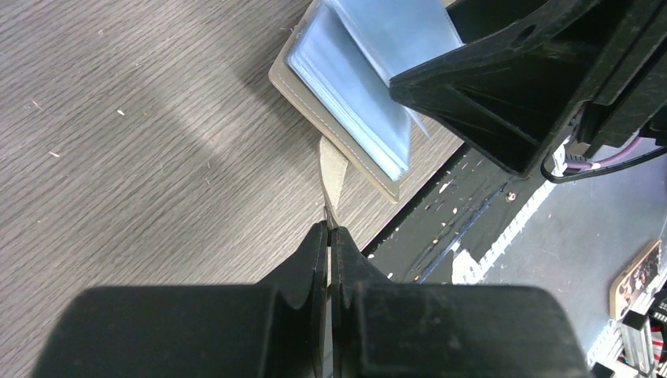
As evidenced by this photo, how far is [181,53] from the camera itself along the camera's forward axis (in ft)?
0.575

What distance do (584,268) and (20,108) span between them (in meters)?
0.598

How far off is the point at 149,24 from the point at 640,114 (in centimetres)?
21.3

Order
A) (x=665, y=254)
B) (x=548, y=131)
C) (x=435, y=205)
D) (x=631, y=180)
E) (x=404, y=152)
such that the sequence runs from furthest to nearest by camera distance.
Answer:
(x=665, y=254)
(x=631, y=180)
(x=435, y=205)
(x=404, y=152)
(x=548, y=131)

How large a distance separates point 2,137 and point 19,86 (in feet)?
0.078

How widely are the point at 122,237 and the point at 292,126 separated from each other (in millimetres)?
114

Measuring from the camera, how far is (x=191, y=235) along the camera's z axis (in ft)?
0.645

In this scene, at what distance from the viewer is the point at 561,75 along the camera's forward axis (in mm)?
121

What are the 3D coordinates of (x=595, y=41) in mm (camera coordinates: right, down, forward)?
(83, -47, 107)

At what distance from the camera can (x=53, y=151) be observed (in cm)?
15.7

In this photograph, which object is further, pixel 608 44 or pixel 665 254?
pixel 665 254

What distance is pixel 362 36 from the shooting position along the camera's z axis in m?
0.199

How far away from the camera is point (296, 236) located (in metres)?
0.231

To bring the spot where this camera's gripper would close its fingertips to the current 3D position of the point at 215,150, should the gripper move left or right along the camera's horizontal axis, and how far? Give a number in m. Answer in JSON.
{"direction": "left", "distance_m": 0.064}

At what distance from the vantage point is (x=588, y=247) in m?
0.457

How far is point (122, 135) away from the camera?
17.0 cm

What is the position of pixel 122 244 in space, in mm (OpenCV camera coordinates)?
(-113, 29, 179)

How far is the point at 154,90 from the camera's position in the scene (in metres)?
0.173

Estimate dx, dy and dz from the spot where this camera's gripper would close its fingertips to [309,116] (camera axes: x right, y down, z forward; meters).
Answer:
(-0.009, -0.055, 0.022)

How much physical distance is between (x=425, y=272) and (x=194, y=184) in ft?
0.687

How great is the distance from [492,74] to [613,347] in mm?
700

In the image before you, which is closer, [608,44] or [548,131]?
[608,44]

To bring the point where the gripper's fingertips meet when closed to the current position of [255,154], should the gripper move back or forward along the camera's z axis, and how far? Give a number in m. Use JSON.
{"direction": "forward", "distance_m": 0.056}

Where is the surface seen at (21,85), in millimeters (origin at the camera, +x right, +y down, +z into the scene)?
(-137, -46, 147)

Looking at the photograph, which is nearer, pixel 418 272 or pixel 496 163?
pixel 496 163

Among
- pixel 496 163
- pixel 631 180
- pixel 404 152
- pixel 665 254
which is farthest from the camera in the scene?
pixel 665 254

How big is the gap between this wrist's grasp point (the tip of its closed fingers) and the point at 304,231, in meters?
0.087
